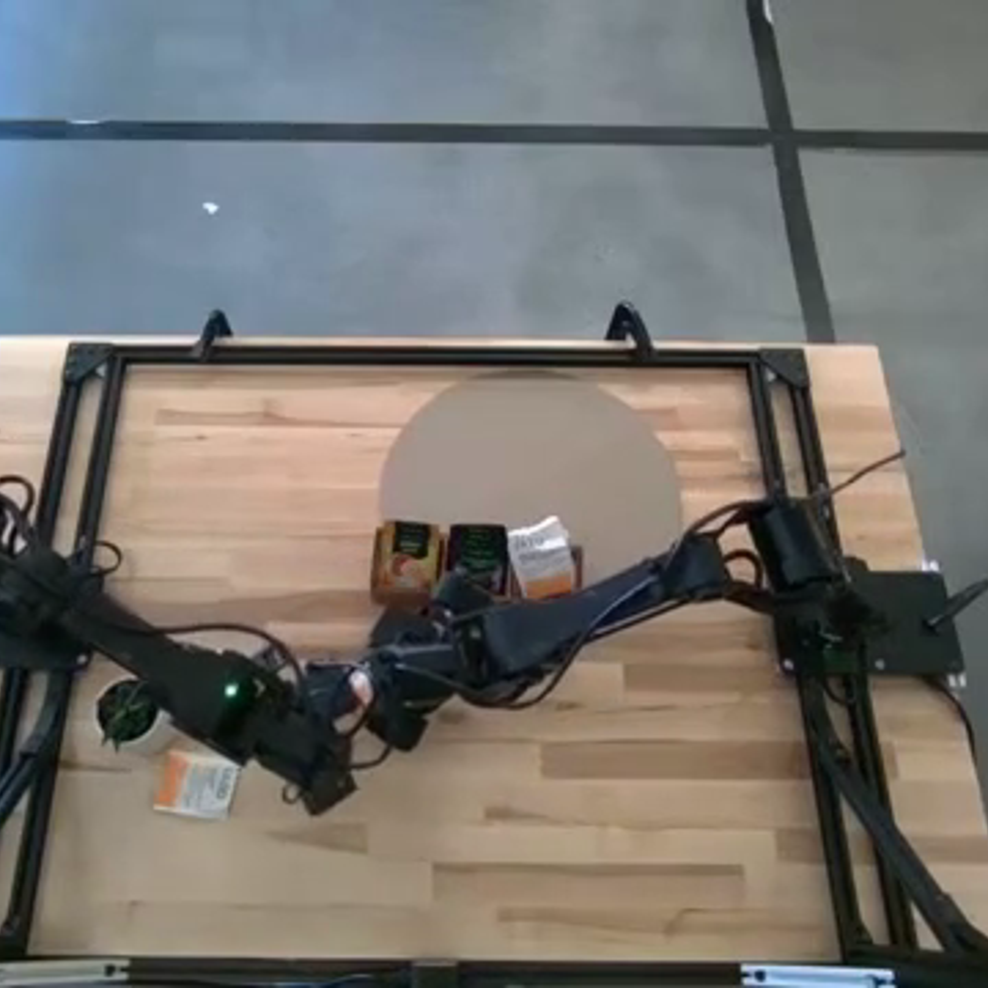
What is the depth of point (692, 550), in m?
0.695
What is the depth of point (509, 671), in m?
0.767
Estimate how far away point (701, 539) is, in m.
0.699
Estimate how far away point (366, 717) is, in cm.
90.0
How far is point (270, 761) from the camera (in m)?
0.774
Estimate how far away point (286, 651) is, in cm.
93.2
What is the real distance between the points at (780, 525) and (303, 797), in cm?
51.7
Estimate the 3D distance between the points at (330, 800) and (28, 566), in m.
0.378
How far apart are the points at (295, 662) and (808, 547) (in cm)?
51.8
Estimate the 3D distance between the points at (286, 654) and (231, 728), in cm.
14.1
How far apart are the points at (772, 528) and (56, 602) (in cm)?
56.9
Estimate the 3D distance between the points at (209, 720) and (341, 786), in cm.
18.2
